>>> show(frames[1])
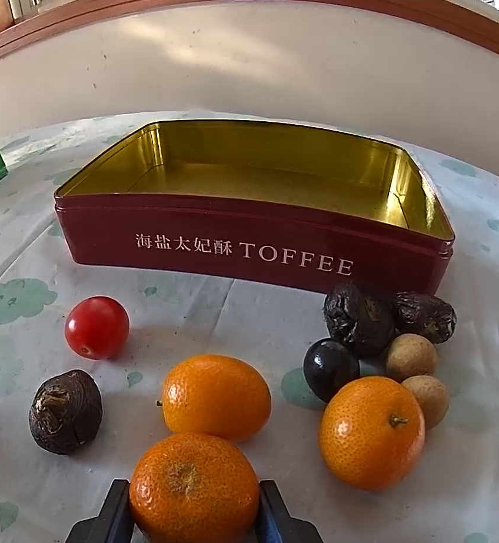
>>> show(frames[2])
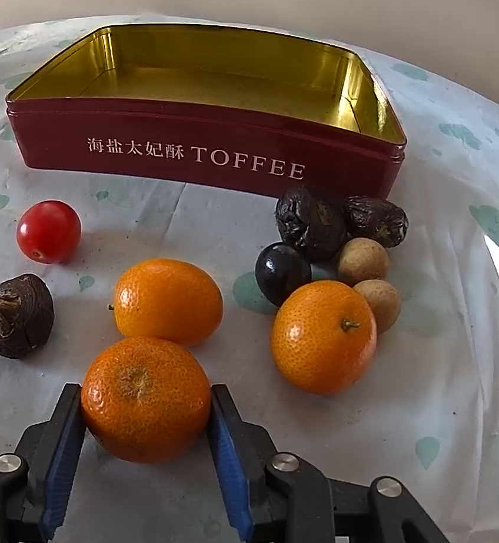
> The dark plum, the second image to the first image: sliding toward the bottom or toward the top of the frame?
toward the bottom
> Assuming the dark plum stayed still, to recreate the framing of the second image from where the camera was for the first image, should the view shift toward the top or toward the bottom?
toward the bottom
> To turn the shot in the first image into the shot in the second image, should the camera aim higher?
no
